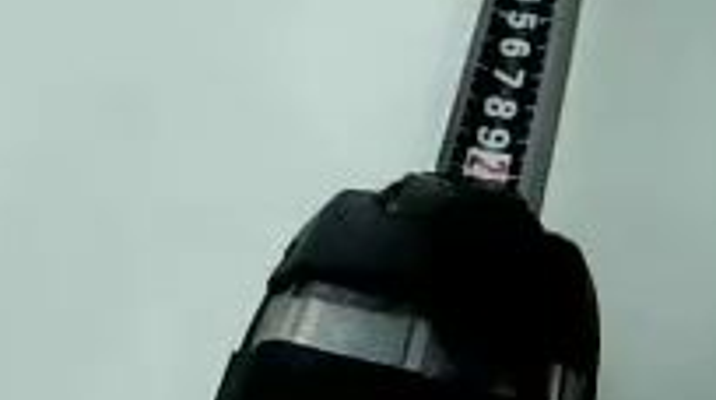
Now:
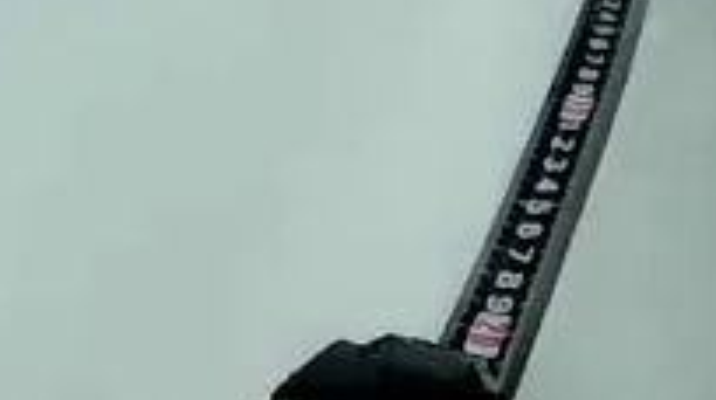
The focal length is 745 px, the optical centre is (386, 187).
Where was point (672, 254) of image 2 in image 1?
[670, 59]
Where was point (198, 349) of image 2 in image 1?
[161, 218]
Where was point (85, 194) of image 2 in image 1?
[11, 67]
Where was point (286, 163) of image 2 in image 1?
out of view
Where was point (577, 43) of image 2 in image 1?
out of view
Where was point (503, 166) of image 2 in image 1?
out of view
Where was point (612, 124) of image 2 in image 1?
out of view
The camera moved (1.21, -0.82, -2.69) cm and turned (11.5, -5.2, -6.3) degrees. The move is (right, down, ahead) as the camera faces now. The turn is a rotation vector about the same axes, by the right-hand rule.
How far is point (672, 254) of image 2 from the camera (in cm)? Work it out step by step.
Same point in image 1: (670, 59)
Lens distortion: too large to triangulate
Depth ≈ 23.2 cm
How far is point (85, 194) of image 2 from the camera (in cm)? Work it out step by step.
Same point in image 1: (11, 67)
Lens distortion: too large to triangulate
Depth ≈ 25.0 cm
